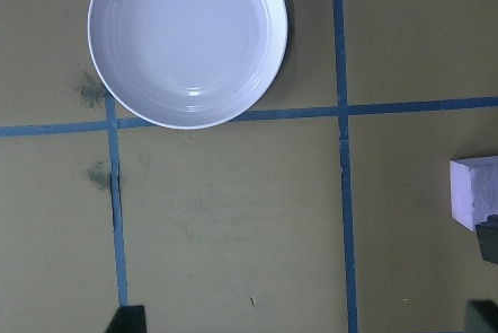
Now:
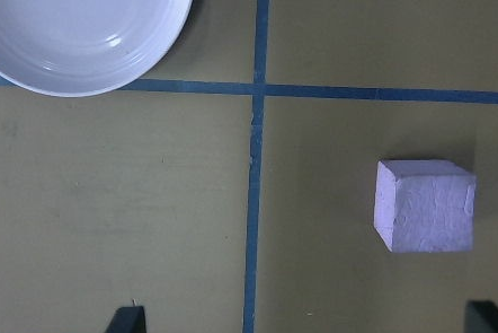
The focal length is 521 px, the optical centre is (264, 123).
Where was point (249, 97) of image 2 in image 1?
[335, 118]
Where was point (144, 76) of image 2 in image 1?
[251, 108]
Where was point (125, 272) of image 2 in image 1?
[244, 274]
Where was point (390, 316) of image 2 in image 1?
[476, 297]
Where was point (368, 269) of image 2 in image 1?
[452, 255]
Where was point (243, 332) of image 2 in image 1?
[348, 320]
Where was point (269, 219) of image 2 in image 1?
[362, 219]
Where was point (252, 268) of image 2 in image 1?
[351, 262]
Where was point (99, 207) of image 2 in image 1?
[219, 220]
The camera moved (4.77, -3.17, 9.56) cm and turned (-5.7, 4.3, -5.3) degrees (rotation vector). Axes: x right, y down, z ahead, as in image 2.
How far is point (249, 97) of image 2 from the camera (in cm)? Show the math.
In image 1: (335, 118)
Lens distortion: small
Corrected for the turn = (335, 118) rotated by (5.7, -4.3, 5.3) degrees = (298, 71)
Disparity in x = 298 − 249 = 49 px
Pixels from centre = 298 − 264 = 34 px
Depth = (focal length × move right − pixels from centre × move ahead) ÷ disparity = (521 × 4.77 − 34 × 9.56) ÷ 49 = (2485.17 − 325.04) ÷ 49 = 2160.13 ÷ 49 = 44.1 cm
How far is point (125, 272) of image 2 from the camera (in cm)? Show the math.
In image 1: (244, 274)
Lens distortion: small
Corrected for the turn = (244, 274) rotated by (5.7, -4.3, 5.3) degrees = (194, 216)
Disparity in x = 194 − 125 = 69 px
Pixels from centre = 194 − 264 = -70 px
Depth = (focal length × move right − pixels from centre × move ahead) ÷ disparity = (521 × 4.77 − (-70) × 9.56) ÷ 69 = (2485.17 − (-669.2)) ÷ 69 = 3154.37 ÷ 69 = 45.7 cm
